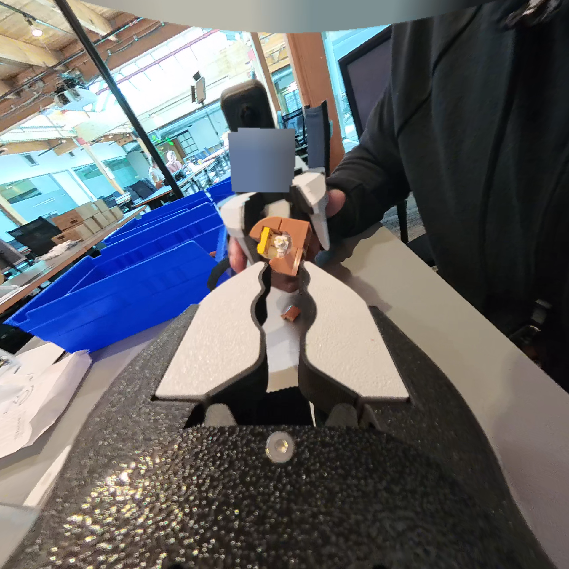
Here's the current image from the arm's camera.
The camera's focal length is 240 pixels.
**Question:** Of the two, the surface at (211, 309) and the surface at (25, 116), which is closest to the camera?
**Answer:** The surface at (211, 309)

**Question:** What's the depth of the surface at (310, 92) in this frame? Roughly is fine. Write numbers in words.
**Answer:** One hundred forty-one centimetres

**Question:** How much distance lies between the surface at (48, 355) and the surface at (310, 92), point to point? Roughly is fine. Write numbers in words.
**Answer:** One hundred sixty-nine centimetres

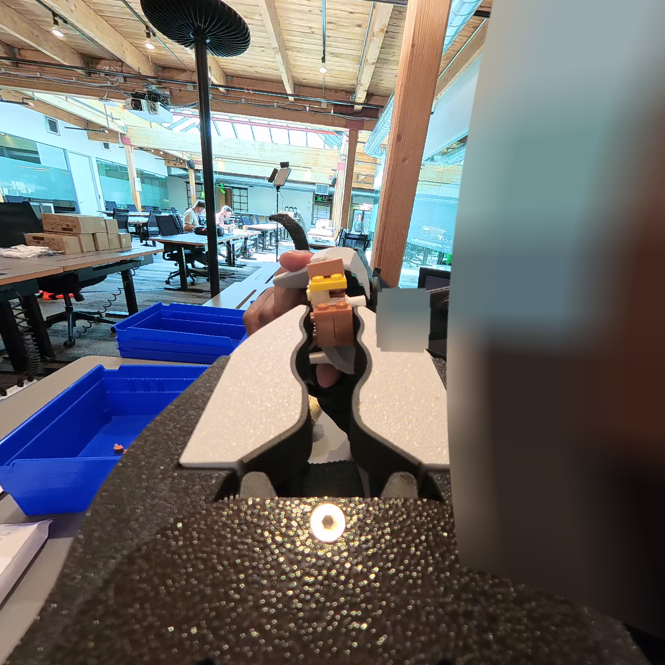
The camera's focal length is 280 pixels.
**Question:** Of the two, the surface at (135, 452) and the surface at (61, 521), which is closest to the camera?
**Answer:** The surface at (135, 452)

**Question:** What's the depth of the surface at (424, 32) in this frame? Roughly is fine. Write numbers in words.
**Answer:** One hundred thirty-three centimetres

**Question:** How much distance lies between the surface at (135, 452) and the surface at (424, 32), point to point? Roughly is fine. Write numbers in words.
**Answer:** One hundred ninety-nine centimetres

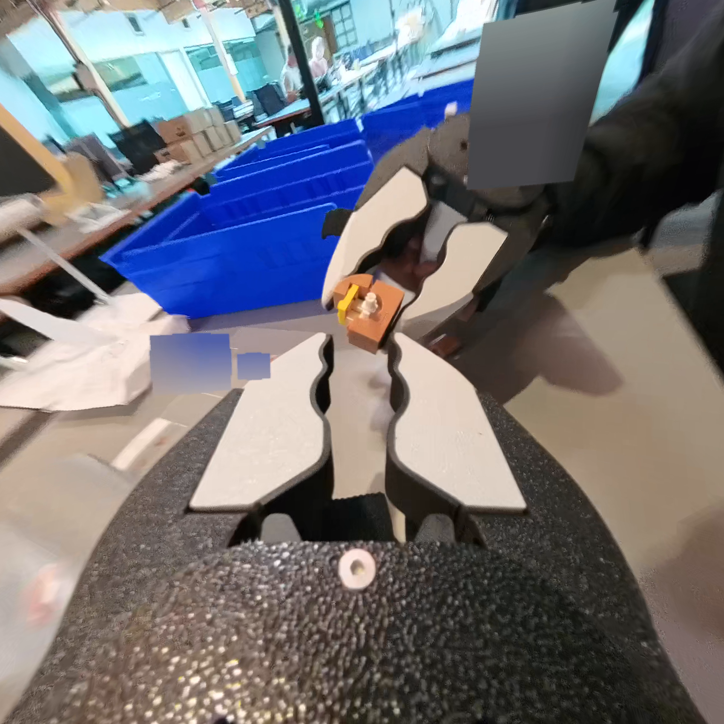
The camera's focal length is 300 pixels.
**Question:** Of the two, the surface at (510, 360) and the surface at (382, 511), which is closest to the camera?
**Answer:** The surface at (382, 511)

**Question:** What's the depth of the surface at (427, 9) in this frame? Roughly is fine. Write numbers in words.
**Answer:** Four hundred forty-two centimetres

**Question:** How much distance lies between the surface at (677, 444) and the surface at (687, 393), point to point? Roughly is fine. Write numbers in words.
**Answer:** Four centimetres

